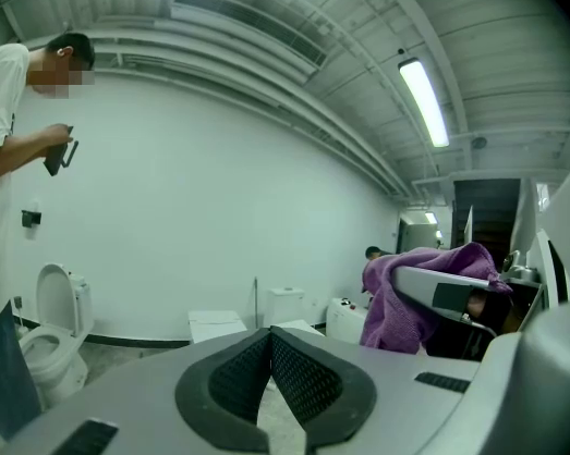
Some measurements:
Operator: How much distance separates the camera from the toilet located at 217,326? Reply in plain English.
Robot: 1.00 metres.
Operator: Tell me if point 350,135 is nearer to the camera than 0.83 metres. (yes/no)
Robot: No.
Operator: Of the two, point 155,235 and point 361,143, which one is farther back? Reply in plain English.
Robot: The more distant is point 361,143.
Operator: which one closer to camera, point 152,218 or point 268,182? Reply in plain English.
Robot: I'd say point 152,218.
Operator: please estimate depth for point 116,258
Reply in plain English.
Robot: 0.95 metres or so.
Operator: For this image, determine the depth of point 334,114. Reply in plain English.
Robot: Close to 1.69 metres.
